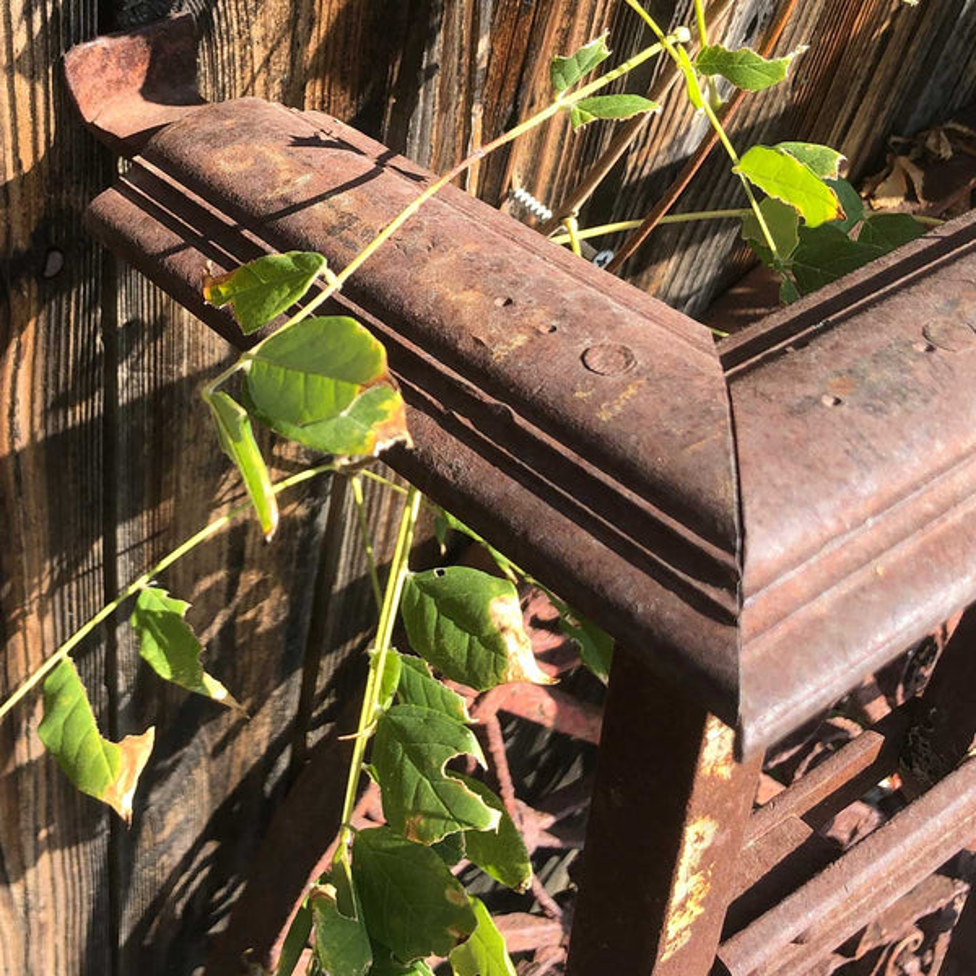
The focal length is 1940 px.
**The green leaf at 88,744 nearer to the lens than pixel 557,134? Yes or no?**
Yes.

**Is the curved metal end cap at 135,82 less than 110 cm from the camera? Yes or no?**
Yes.

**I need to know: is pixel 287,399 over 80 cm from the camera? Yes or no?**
No.

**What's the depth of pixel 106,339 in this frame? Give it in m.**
0.902

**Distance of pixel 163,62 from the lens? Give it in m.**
0.819

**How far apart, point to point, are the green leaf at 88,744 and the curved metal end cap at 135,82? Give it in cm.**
28.3

